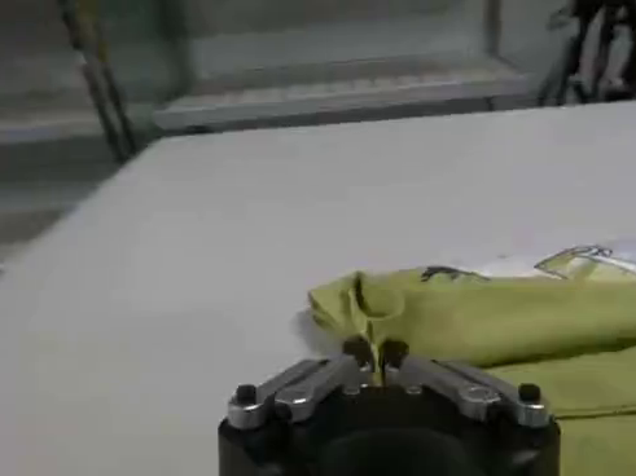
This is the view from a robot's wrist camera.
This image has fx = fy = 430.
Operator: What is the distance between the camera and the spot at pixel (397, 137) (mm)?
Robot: 540 mm
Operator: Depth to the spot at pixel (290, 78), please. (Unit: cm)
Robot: 124.1 cm
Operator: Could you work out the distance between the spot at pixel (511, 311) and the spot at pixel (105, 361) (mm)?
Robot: 233 mm
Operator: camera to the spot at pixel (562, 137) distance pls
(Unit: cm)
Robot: 48.2 cm
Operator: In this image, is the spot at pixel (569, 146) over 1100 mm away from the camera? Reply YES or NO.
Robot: NO
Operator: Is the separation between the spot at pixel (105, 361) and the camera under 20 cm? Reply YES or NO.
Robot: NO
